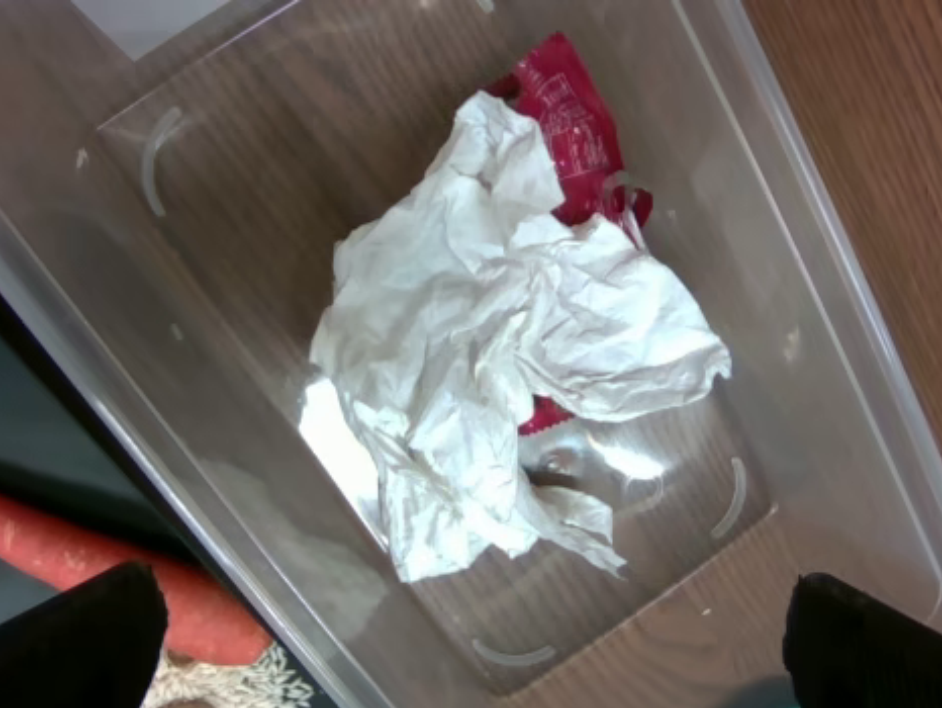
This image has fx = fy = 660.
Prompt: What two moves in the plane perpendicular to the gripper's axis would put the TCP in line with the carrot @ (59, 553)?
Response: left 14.7 centimeters, down 8.7 centimeters

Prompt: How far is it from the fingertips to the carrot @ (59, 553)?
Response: 20.1 centimeters

